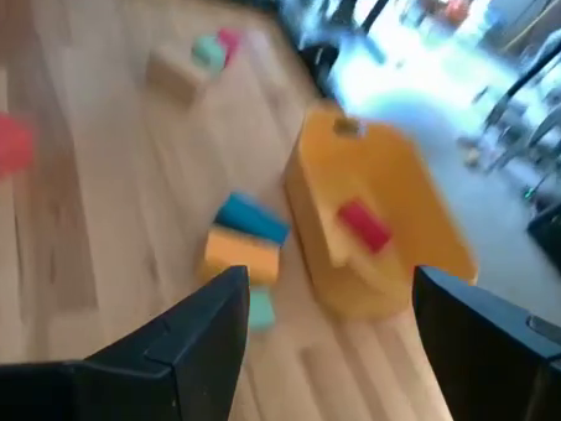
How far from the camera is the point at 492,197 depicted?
2.636 meters

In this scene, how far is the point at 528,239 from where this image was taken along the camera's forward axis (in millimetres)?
2536

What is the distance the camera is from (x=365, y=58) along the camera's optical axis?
9.505ft

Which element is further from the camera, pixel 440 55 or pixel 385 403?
pixel 440 55

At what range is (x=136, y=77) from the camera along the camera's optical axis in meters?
0.423

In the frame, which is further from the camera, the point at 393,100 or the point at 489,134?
the point at 489,134

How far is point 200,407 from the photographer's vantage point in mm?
71

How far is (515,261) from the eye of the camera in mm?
2311

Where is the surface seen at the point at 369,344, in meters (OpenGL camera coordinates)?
(0.081, -0.121, -0.358)

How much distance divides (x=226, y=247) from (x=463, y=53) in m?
4.397

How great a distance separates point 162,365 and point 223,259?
248 mm

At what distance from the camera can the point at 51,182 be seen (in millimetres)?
311

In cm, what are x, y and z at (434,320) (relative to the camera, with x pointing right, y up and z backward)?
(3.5, -2.5, -9.0)

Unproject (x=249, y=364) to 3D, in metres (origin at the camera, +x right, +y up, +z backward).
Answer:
(-0.022, -0.114, -0.297)

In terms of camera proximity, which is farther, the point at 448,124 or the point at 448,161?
the point at 448,124

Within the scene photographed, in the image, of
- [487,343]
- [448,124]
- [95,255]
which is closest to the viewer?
[487,343]

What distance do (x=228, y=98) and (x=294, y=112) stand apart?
0.092 m

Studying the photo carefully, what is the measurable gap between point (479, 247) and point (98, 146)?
227.5 centimetres

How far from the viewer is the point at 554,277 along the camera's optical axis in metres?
2.413

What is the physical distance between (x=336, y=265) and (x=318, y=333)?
0.217 feet

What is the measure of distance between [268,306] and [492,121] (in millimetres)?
3681

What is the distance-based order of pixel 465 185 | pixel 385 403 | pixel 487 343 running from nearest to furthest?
1. pixel 487 343
2. pixel 385 403
3. pixel 465 185

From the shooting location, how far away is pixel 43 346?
24.6 centimetres
